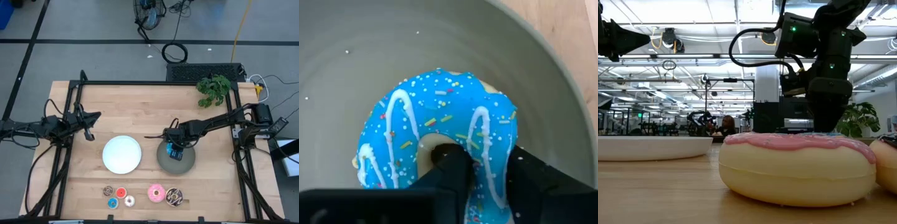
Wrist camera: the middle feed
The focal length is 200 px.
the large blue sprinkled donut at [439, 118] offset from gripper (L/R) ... 2 centimetres left.
